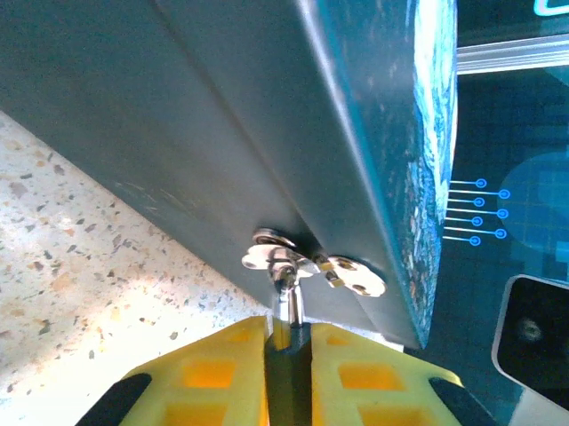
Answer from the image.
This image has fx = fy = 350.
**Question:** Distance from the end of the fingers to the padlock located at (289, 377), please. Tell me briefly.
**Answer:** The distance separating the padlock located at (289, 377) from the fingertips is 2.1 cm.

